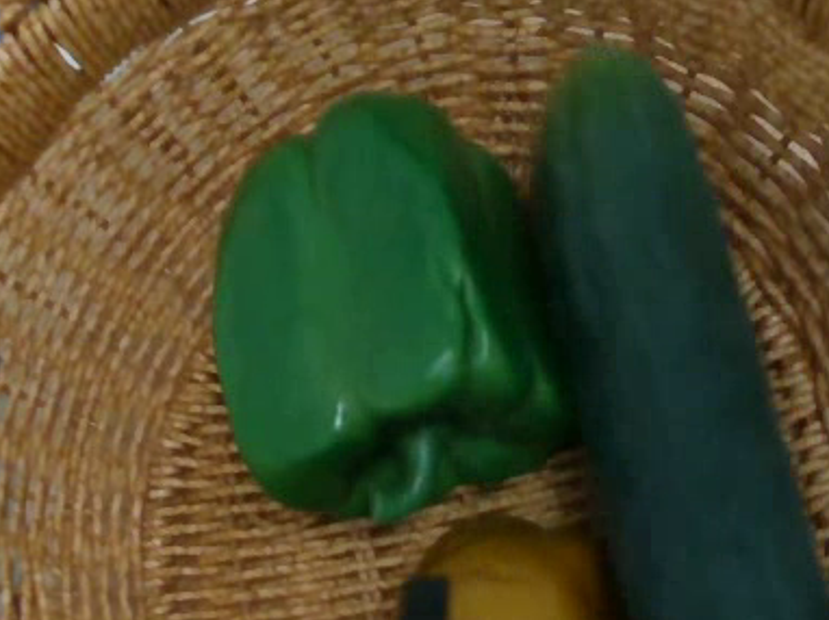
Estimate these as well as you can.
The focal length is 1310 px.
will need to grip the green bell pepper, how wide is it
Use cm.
approx. 7.3 cm
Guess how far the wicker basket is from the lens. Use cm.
approx. 32.2 cm
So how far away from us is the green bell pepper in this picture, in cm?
approx. 26.8 cm
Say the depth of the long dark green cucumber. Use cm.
approx. 23.1 cm
